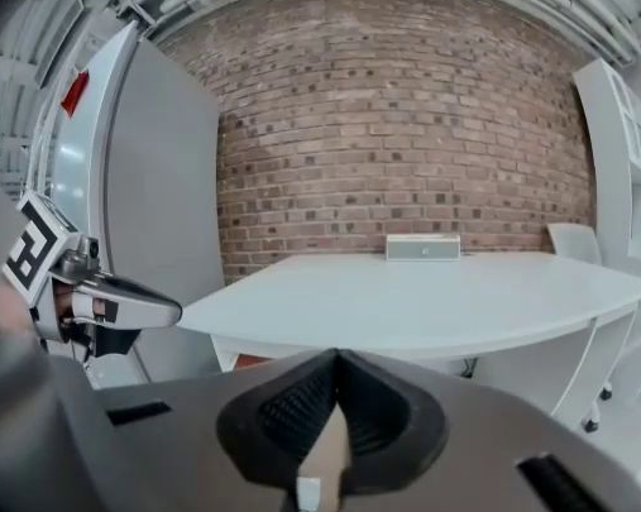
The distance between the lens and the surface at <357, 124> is 701 millimetres.
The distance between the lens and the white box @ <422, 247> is 559 millimetres.
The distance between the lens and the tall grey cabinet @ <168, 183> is 539 millimetres.
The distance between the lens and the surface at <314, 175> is 772 millimetres.
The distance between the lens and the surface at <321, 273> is 518 millimetres.
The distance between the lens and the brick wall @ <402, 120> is 661 millimetres.
